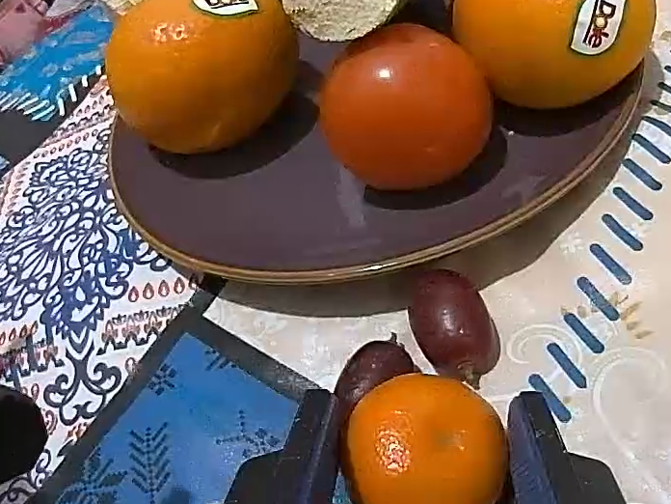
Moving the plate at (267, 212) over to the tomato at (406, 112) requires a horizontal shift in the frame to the right.
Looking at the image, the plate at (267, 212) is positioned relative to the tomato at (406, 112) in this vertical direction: down.
